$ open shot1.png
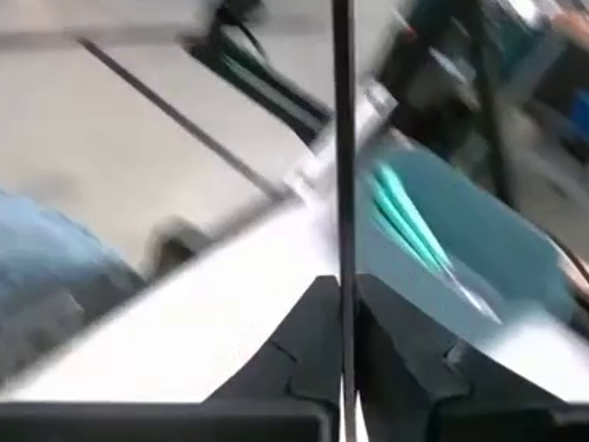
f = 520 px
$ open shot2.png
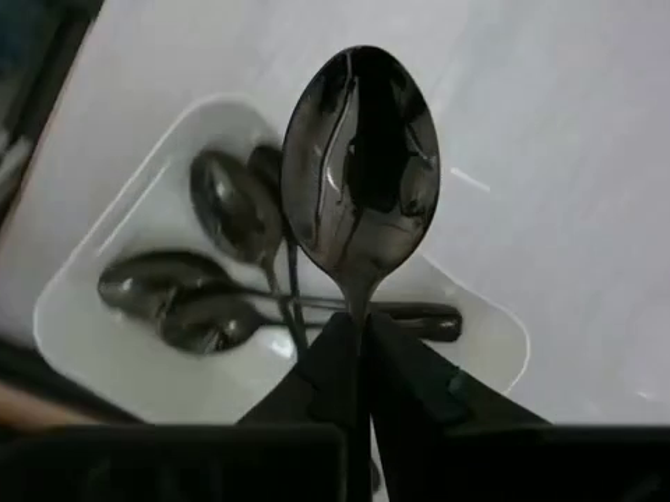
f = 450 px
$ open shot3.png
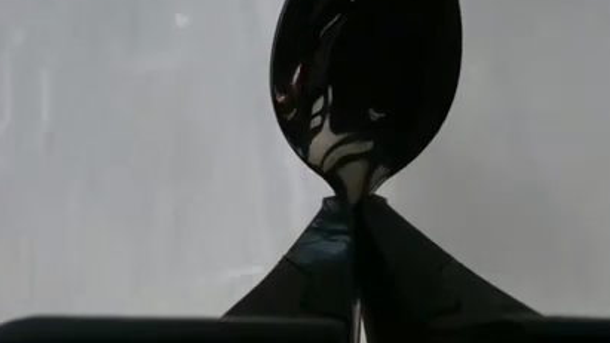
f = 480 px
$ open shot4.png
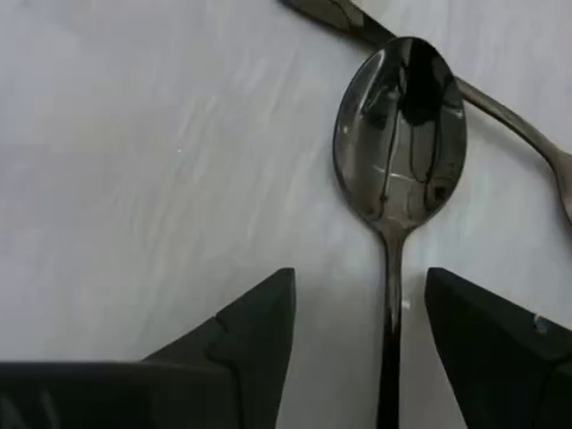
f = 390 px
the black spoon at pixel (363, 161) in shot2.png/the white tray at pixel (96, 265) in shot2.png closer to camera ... The black spoon.
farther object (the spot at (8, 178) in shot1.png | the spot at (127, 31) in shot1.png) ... The spot at (127, 31) in shot1.png.
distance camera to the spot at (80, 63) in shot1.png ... 8 feet.
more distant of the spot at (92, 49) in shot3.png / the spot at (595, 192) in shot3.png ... The spot at (92, 49) in shot3.png.
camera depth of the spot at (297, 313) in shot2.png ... 1 foot.
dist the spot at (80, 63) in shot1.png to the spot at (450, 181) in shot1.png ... 7 feet.
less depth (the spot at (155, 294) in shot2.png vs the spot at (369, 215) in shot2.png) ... The spot at (369, 215) in shot2.png.
